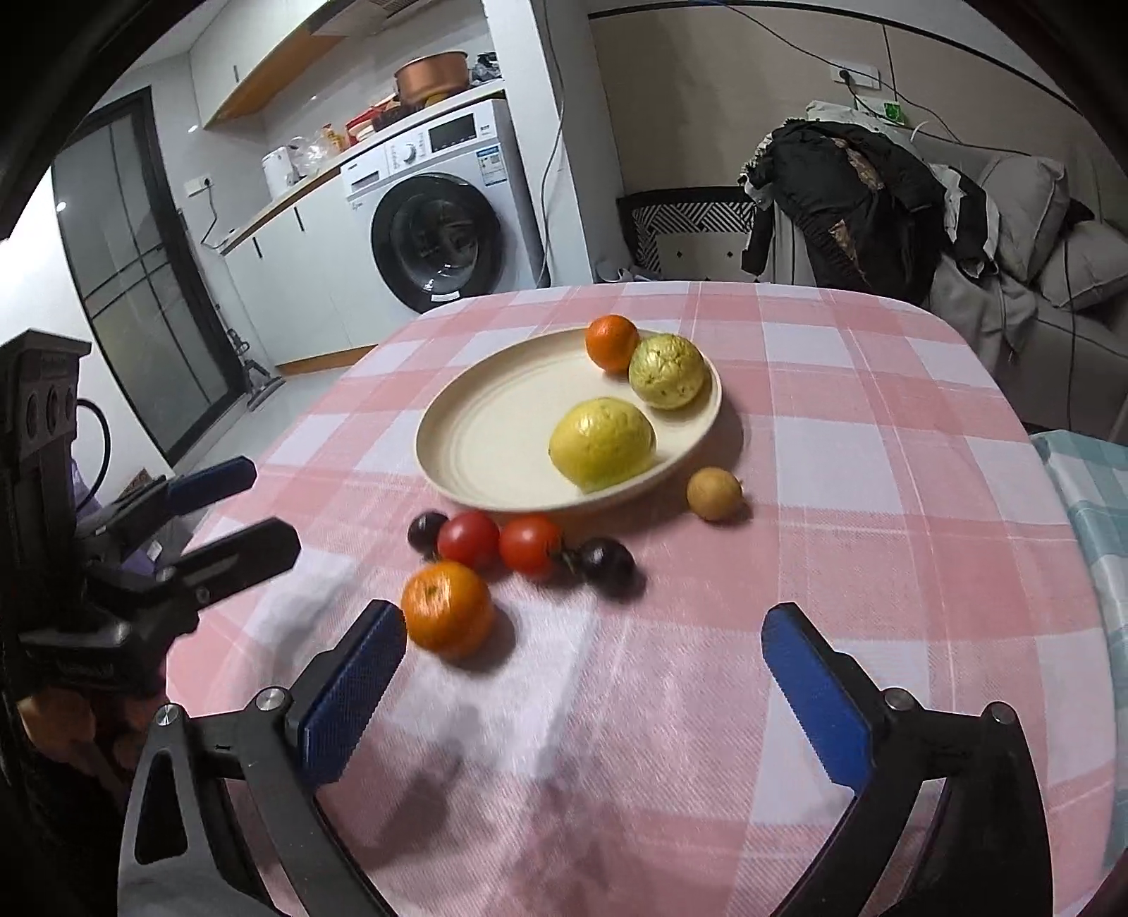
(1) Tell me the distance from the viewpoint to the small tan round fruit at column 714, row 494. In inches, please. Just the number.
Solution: 7.6
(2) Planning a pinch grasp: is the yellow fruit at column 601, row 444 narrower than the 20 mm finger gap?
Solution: No
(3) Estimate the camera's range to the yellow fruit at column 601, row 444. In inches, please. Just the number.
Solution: 7.7
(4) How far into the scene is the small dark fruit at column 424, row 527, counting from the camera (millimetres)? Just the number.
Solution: 211
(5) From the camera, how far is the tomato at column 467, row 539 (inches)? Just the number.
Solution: 7.8
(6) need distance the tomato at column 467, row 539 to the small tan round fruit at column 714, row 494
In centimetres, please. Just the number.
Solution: 11.7
